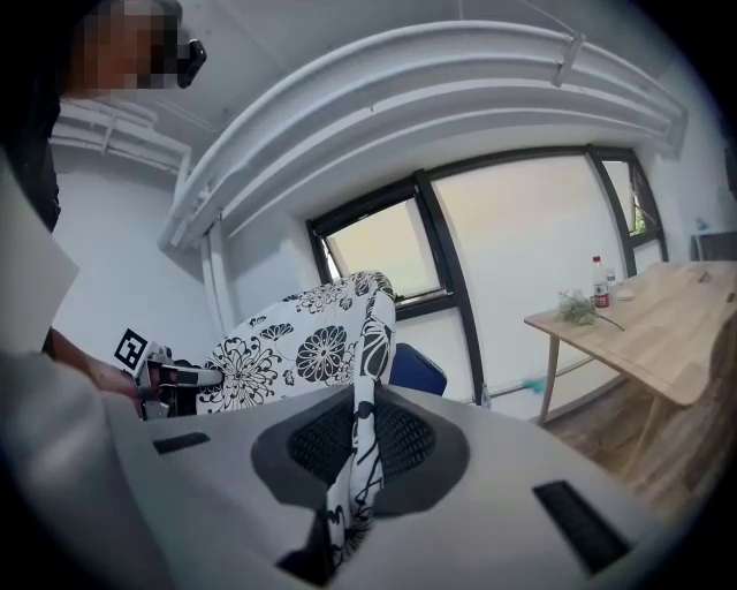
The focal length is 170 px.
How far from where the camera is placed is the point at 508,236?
949 mm

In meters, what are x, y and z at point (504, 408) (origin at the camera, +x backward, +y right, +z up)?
(-0.863, 0.913, -0.752)

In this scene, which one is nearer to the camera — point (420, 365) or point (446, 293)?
point (420, 365)

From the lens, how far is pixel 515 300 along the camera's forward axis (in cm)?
96.8

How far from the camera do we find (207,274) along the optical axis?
1.049 metres

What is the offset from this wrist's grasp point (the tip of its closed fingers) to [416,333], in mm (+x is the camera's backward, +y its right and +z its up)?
(-1084, 346, -212)

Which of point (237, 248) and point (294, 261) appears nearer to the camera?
point (294, 261)

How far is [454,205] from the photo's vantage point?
3.423ft

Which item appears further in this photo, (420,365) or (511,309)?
(511,309)

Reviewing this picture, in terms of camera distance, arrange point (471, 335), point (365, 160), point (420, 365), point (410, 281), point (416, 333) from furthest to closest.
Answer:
point (410, 281) > point (416, 333) > point (471, 335) > point (365, 160) > point (420, 365)

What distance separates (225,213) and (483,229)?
6.268ft

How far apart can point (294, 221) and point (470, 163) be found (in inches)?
51.36

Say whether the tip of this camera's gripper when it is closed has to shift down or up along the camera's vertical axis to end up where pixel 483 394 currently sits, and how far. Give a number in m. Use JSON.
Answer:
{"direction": "down", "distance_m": 0.599}

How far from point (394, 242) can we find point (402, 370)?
970mm

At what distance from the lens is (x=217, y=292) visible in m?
1.031

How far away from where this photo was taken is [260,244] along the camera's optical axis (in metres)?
1.142

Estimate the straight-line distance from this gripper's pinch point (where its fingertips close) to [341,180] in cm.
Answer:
113.9

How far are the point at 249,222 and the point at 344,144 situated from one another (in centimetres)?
92.9

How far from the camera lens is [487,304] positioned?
1.032 m

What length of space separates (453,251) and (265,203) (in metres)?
1.368

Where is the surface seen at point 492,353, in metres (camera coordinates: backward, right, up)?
(-1.040, 0.870, -0.401)

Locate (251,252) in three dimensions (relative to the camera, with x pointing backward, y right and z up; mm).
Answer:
(-1179, -901, 334)

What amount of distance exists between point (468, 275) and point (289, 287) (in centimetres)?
118.0

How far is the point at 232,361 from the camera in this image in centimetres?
24.4

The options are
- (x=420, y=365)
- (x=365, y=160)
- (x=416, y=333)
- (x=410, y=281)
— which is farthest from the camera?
(x=410, y=281)

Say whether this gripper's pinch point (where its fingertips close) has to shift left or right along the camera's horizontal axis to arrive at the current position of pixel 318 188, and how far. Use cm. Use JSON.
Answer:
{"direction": "left", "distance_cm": 30.7}

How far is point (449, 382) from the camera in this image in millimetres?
1148
